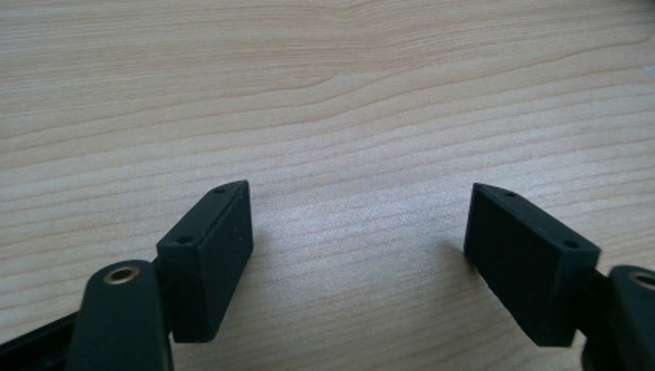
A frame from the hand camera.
depth at the surface at x=329, y=112: 5.4 in
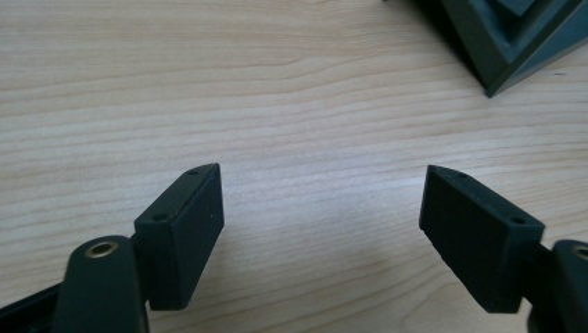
depth at the surface at x=531, y=113: 6.4 in
